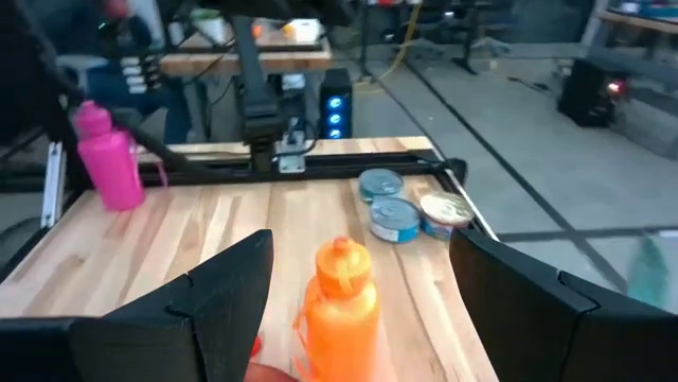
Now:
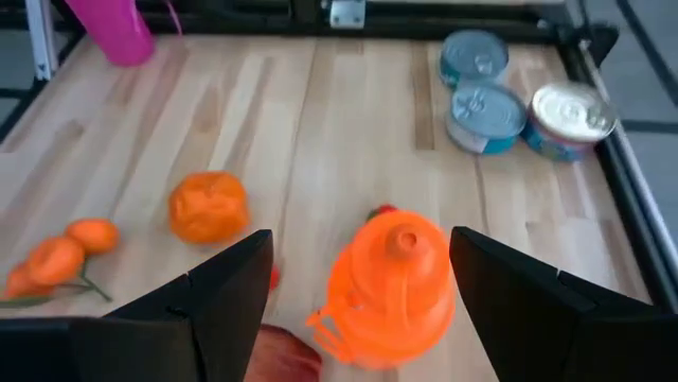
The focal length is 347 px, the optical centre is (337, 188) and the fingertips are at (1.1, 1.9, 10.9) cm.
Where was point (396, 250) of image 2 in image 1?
[338, 247]
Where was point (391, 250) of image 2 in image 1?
[336, 249]
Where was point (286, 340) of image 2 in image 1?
[275, 369]
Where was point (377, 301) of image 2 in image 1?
[335, 280]
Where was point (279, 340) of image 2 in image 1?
[269, 369]
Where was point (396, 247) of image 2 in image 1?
[338, 245]
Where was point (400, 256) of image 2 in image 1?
[342, 250]
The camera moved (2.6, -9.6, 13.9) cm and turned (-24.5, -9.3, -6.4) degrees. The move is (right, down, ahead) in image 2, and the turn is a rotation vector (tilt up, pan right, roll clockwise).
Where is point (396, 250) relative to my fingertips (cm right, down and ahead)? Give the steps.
Same point in image 1: (338, 247)
Lens distortion: small
Corrected for the turn = (338, 247) rotated by (24.5, 9.3, 6.4) degrees = (398, 99)
Disparity in y = 99 - 250 = -151 px
Pixels from centre = 99 - 188 = -89 px
Depth = (focal length * move down - pixels from centre * move ahead) / disparity = (347 * (-9.6) - (-89) * 13.9) / (-151) = (-3331.2 - (-1237.1)) / (-151) = -2094.1 / (-151) = 13.9 cm
Right of the camera = (x - centre x) * depth / focal length = (396 - 337) * 13.9 / 347 = 2.4 cm
Down from the camera = (y - centre y) * depth / focal length = (250 - 188) * 13.9 / 347 = 2.5 cm
From the fingertips = (right, down, depth) - fingertips = (2.4, 2.5, 13.9) - (1.1, 1.9, 10.9) = (1.3, 0.6, 3.0) cm
Between the fingers? no
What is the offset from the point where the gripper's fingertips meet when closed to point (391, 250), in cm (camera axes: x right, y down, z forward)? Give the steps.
Same point in image 1: (336, 249)
Lens distortion: small
Corrected for the turn = (336, 249) rotated by (24.5, 9.3, 6.4) degrees = (396, 101)
Disparity in y = 101 - 250 = -149 px
Pixels from centre = 101 - 188 = -87 px
Depth = (focal length * move down - pixels from centre * move ahead) / disparity = (347 * (-9.6) - (-87) * 13.9) / (-149) = (-3331.2 - (-1209.3)) / (-149) = -2121.9 / (-149) = 14.2 cm
Right of the camera = (x - centre x) * depth / focal length = (391 - 337) * 14.2 / 347 = 2.2 cm
Down from the camera = (y - centre y) * depth / focal length = (250 - 188) * 14.2 / 347 = 2.5 cm
From the fingertips = (right, down, depth) - fingertips = (2.2, 2.5, 14.2) - (1.1, 1.9, 10.9) = (1.1, 0.6, 3.3) cm
Between the fingers? no
